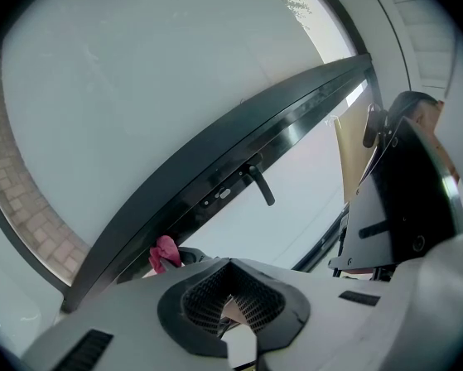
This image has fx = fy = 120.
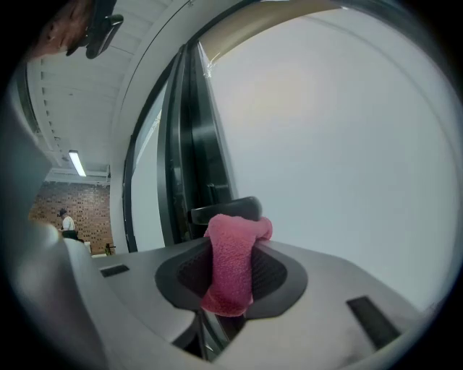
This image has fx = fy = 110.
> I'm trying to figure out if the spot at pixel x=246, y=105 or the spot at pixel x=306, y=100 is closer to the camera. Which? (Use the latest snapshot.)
the spot at pixel x=306, y=100
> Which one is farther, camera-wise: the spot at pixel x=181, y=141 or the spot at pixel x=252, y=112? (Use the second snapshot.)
the spot at pixel x=181, y=141
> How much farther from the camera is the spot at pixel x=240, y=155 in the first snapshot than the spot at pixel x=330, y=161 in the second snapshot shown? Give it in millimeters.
162 millimetres
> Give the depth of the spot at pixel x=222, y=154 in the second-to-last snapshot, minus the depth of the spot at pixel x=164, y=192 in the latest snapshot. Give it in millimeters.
48 millimetres
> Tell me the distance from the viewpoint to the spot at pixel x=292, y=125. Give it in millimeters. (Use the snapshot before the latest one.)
~326 millimetres
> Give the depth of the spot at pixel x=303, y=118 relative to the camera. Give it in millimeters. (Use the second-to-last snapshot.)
~336 millimetres
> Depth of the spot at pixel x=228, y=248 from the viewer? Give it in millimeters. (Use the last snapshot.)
~85 millimetres
